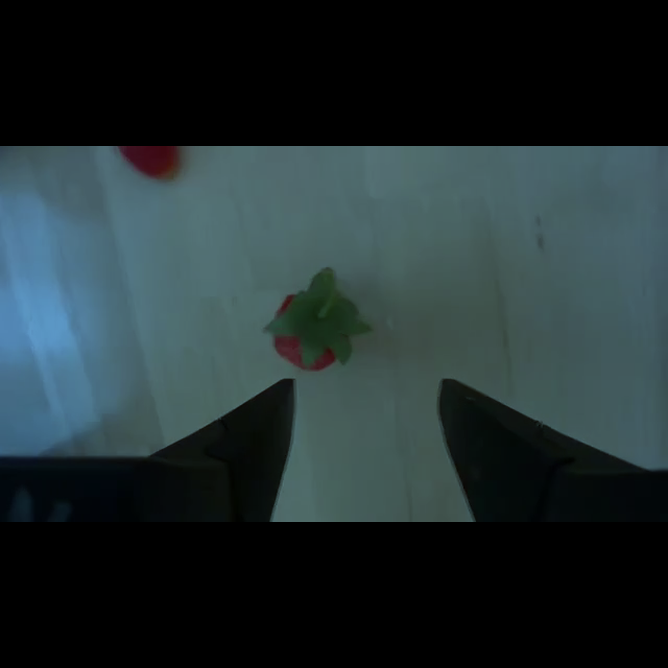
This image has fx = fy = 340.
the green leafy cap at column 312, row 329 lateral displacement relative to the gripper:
2.0 cm to the left
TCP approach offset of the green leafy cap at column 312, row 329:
2.5 cm
